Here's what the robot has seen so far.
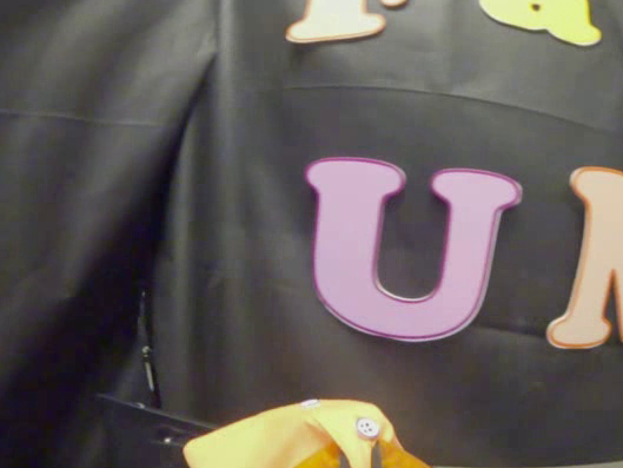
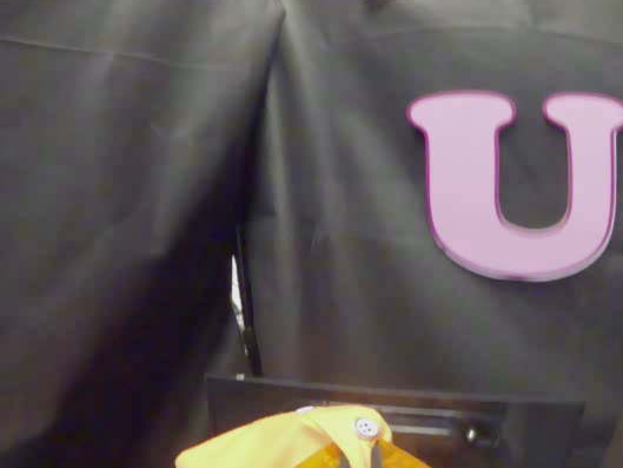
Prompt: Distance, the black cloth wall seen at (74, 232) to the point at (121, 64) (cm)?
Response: 20.8 centimetres or so.

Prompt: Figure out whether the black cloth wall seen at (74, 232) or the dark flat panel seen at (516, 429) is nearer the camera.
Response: The dark flat panel, by the look of it.

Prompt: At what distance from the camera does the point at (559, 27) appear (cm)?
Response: Roughly 41.8 centimetres from the viewpoint.

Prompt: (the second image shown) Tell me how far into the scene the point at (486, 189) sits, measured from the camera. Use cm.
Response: Estimated at 48.7 centimetres.

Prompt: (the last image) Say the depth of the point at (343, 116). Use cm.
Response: The depth is 56.9 centimetres.

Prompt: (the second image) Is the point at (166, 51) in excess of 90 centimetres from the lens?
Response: No

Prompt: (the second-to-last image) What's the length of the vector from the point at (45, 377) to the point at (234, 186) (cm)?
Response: About 44.4 centimetres apart.

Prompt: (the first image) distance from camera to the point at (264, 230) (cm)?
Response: It's about 62.5 centimetres away.

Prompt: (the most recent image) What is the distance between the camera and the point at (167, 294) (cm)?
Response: It's 41.1 centimetres away.

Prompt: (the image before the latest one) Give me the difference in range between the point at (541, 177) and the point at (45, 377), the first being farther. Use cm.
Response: Roughly 9.6 centimetres.

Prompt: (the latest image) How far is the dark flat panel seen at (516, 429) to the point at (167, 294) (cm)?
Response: Approximately 38.4 centimetres.

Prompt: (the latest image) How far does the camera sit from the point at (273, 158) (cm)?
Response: It's roughly 53.3 centimetres from the lens.

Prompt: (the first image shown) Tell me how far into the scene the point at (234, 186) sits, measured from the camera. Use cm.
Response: The point at (234, 186) sits about 63.2 centimetres away.

